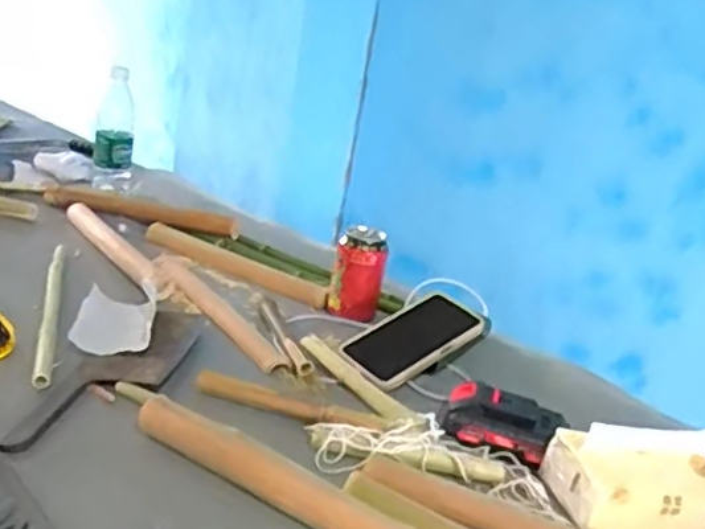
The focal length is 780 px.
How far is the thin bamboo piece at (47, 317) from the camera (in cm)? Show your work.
Edges: (61, 244), (40, 390)
Physical span ~ 16.9 cm
Apparent span = sqrt((61 - 40)**2 + (390 - 244)**2) = 148 px
Distance = focal length * physical span / apparent span = 780 * 16.9 / 148 = 89.1 cm
